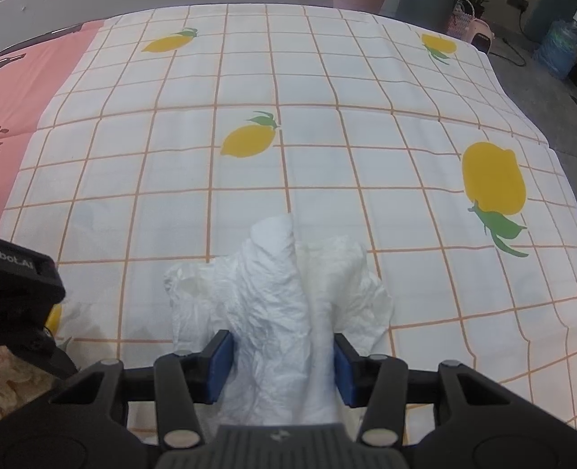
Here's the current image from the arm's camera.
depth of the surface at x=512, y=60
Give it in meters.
1.378 meters
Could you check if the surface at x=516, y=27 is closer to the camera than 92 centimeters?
No
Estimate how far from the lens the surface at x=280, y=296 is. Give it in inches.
5.3 inches
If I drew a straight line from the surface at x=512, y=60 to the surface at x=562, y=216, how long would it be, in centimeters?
178.0 centimeters
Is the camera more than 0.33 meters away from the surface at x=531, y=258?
No
